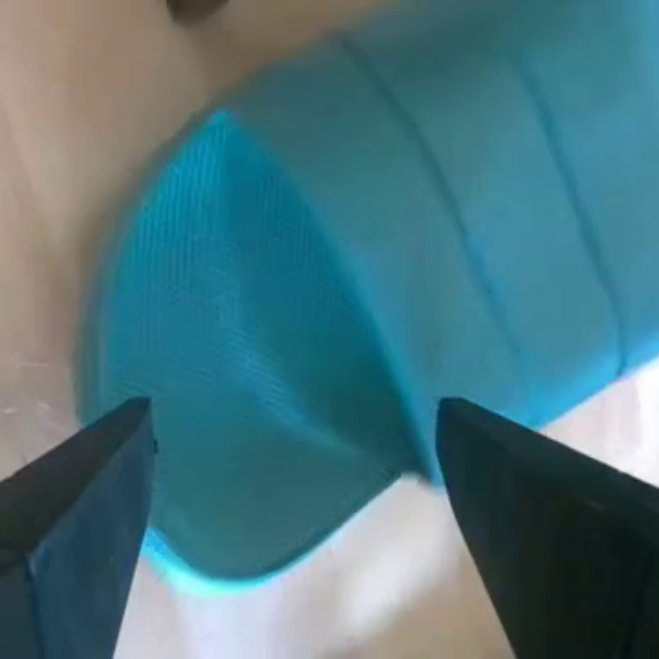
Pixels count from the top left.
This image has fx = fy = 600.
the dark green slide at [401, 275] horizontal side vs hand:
Right
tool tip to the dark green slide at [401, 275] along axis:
1.7 in
